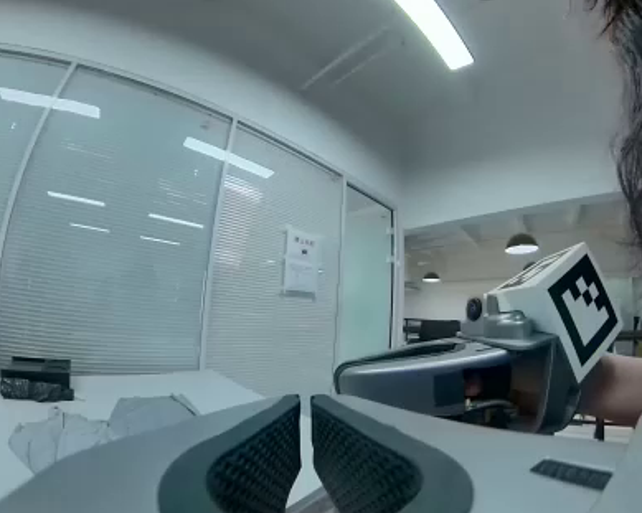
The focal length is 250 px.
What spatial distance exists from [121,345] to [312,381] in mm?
1316

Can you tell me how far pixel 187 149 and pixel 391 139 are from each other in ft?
8.527

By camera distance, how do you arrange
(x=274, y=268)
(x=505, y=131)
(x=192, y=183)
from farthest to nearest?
(x=505, y=131), (x=274, y=268), (x=192, y=183)

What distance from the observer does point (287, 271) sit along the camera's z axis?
1.708m

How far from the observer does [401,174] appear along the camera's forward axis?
10.124 feet

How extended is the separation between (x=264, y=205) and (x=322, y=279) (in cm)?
72.0

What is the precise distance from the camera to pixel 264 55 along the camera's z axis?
5.931ft

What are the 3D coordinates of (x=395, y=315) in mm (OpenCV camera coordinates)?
(813, 638, 2621)

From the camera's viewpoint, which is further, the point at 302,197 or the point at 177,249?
the point at 302,197

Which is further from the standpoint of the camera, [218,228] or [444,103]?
[444,103]

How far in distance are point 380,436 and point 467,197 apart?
2880mm

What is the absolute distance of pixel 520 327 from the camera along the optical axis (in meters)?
0.132

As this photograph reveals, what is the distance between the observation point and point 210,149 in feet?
4.571

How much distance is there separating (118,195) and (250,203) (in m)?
0.778

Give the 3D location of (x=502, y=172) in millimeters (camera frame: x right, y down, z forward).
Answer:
(1823, -861, 2190)

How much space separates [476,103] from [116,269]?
3.707 meters

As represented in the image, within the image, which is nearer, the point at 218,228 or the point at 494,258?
the point at 218,228

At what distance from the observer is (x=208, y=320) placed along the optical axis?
1.264 meters

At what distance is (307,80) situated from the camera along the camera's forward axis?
2.107m

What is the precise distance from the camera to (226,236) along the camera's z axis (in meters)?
1.412

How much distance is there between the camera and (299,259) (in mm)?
1794

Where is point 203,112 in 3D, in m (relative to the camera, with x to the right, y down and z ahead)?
(-0.727, -0.933, 1.382)

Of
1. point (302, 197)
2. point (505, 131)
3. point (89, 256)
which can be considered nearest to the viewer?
point (89, 256)
